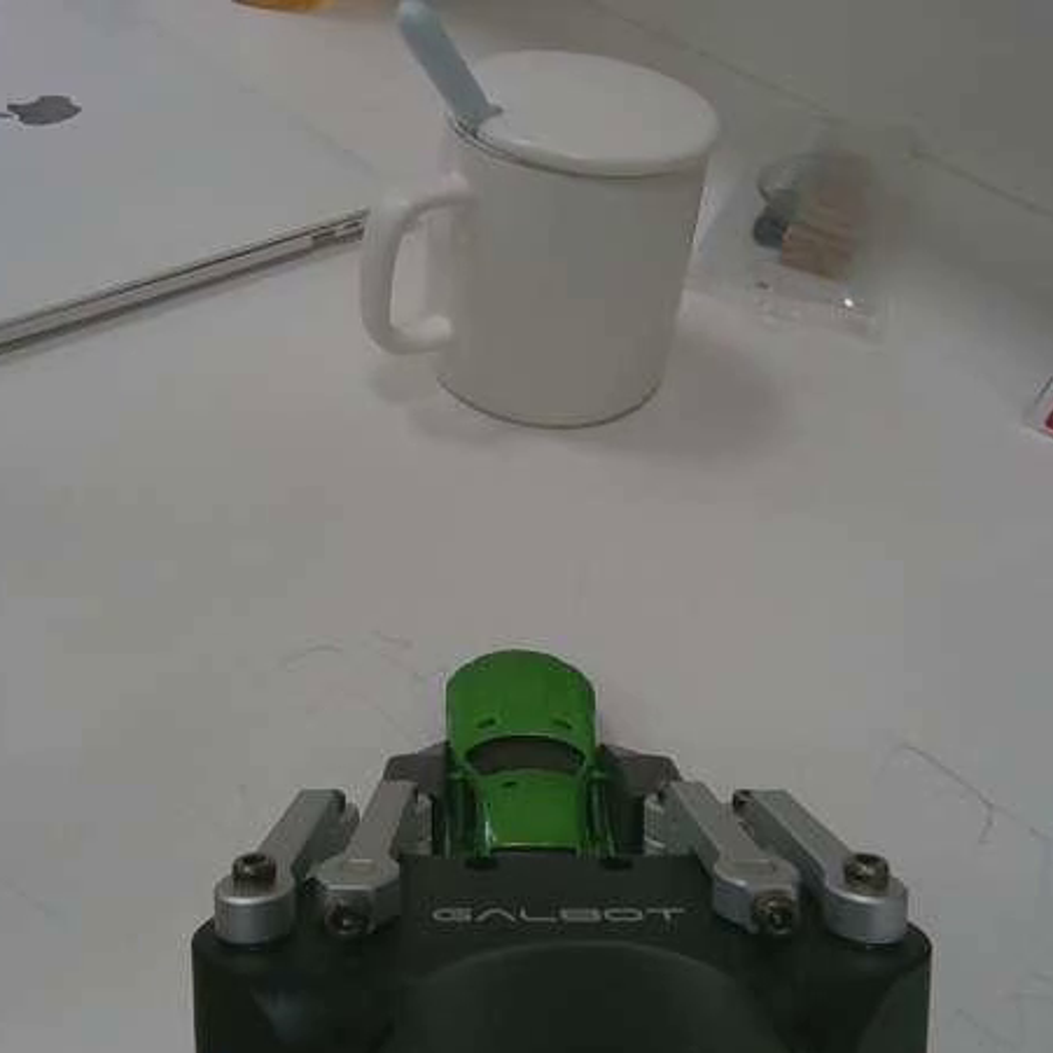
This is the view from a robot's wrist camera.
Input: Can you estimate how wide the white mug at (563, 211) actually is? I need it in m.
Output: 0.100 m.
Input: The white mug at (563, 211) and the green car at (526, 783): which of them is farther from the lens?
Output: The white mug.
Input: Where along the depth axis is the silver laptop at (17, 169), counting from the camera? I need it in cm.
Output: 38.9 cm.
